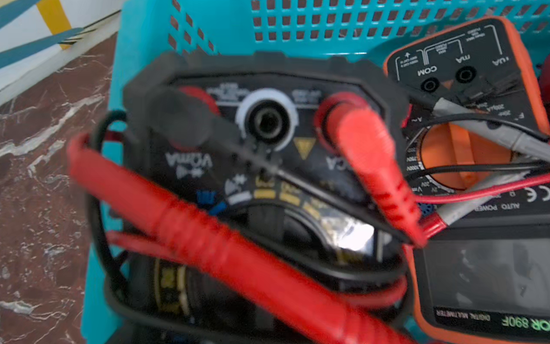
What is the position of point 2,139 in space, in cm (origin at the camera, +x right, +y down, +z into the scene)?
(-23.7, -2.6, 23.5)

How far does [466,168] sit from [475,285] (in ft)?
0.19

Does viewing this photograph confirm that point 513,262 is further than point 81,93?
No

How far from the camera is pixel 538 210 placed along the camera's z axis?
15.2cm

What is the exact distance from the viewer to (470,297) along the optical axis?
0.533 feet

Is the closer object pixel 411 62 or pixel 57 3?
pixel 411 62

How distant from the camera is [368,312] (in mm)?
70

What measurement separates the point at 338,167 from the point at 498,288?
14.2cm

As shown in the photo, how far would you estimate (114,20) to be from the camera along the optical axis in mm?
259

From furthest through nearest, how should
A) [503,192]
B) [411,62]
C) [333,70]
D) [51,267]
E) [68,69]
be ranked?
[68,69]
[51,267]
[411,62]
[503,192]
[333,70]

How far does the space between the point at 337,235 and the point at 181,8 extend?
146 mm

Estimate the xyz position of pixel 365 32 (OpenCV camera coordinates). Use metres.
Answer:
(0.067, -0.098, 0.215)

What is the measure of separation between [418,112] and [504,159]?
48 millimetres

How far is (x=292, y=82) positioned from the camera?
6.8 centimetres

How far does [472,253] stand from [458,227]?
0.043ft

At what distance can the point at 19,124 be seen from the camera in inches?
9.32

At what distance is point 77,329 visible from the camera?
0.700 ft

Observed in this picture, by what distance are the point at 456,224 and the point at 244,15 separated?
0.18m

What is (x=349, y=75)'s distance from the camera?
6.8 centimetres

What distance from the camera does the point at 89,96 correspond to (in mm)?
238

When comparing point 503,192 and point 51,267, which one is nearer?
point 503,192

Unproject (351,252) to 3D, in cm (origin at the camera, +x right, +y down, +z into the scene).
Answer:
(1.8, 1.7, 7.1)

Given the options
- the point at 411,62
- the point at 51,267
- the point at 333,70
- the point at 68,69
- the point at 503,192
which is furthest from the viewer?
the point at 68,69
